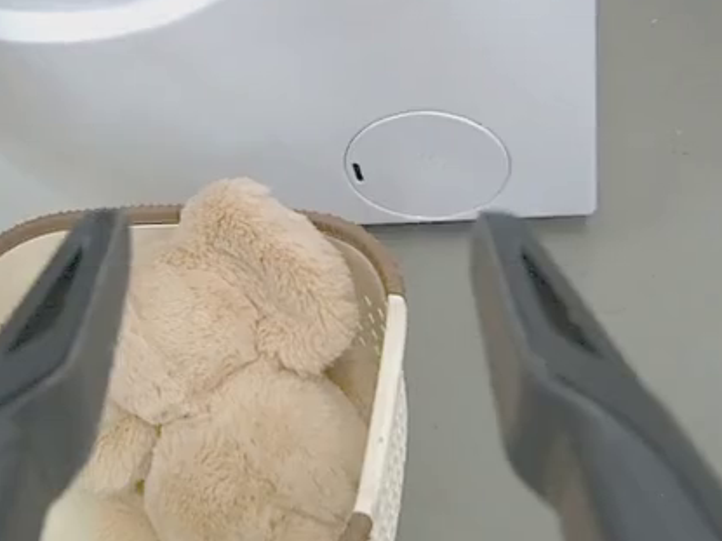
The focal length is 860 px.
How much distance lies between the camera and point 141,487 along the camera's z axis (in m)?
0.519

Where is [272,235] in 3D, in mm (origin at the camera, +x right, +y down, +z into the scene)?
(-50, -20, 473)

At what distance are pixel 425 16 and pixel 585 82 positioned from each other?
110mm

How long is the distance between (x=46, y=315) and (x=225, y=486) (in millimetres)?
394

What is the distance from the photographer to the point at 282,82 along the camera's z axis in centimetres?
54.8

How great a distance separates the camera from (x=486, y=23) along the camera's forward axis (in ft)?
1.637

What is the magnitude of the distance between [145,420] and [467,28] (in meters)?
0.295

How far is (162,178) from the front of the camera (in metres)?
0.638

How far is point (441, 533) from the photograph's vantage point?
1.783 ft

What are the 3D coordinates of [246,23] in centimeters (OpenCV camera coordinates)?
(-7.1, -15.3, 51.2)

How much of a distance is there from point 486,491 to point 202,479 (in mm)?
185

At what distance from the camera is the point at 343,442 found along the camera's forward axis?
1.603ft

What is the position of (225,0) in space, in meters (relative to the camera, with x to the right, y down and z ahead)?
(-0.082, -0.164, 0.500)

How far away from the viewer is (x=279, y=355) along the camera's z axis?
0.493m

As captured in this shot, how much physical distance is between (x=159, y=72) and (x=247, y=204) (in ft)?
0.454

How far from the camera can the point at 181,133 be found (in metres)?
0.595

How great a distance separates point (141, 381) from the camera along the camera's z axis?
0.477 metres

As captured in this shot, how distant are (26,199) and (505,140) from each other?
1.255 ft
